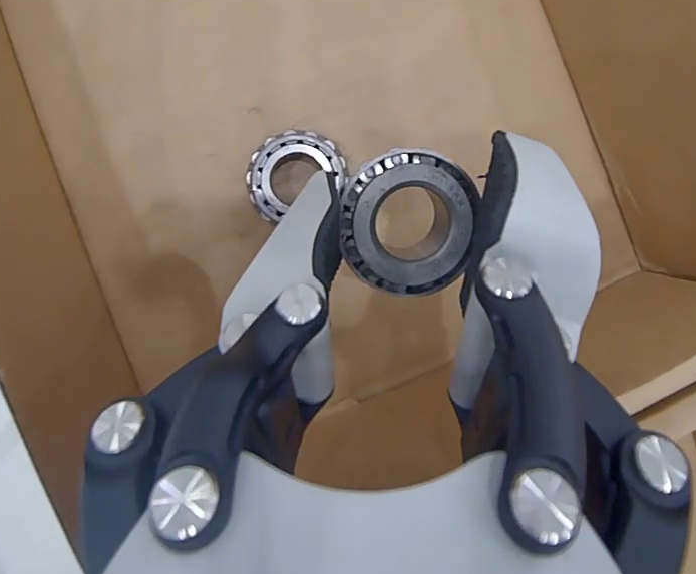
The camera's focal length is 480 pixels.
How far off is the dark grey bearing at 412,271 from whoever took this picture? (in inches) The depth is 4.8 in.
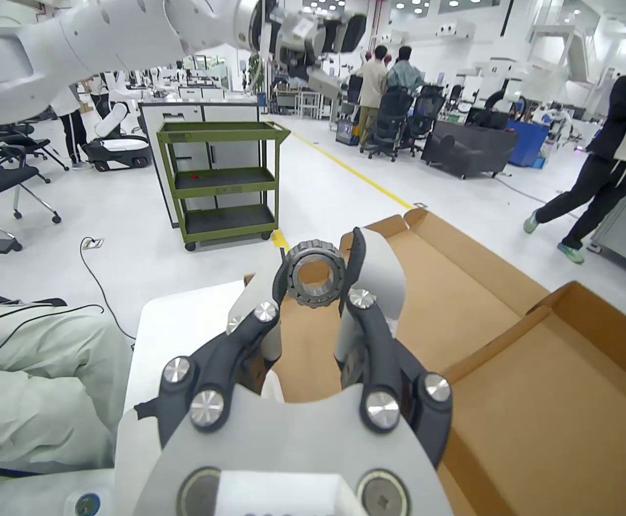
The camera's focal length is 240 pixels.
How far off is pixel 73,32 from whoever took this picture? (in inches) The depth is 10.2 in.
